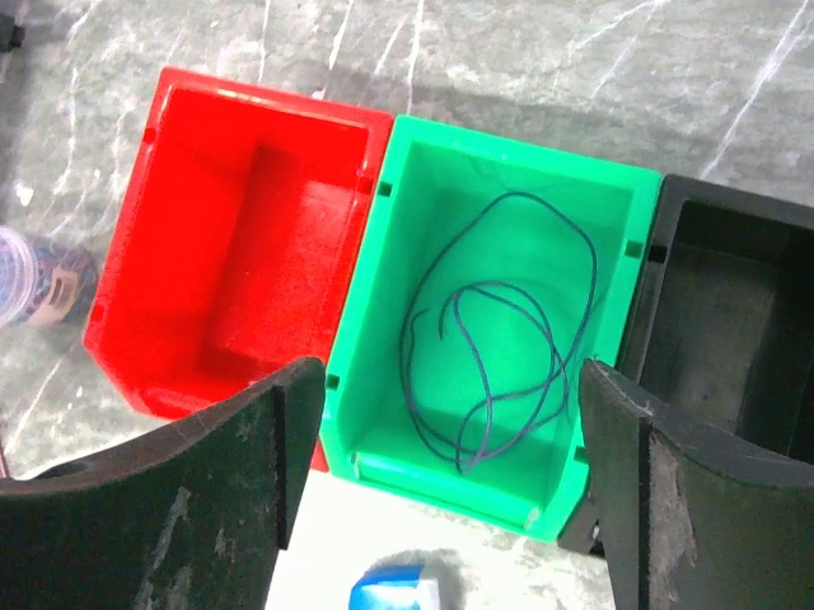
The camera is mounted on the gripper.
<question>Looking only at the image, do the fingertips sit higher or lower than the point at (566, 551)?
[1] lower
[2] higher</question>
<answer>2</answer>
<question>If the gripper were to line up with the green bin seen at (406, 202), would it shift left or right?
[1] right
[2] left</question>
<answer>2</answer>
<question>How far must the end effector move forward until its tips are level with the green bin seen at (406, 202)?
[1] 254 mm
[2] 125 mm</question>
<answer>2</answer>
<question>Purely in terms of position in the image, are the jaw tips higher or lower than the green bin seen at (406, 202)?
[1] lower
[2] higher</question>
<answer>1</answer>
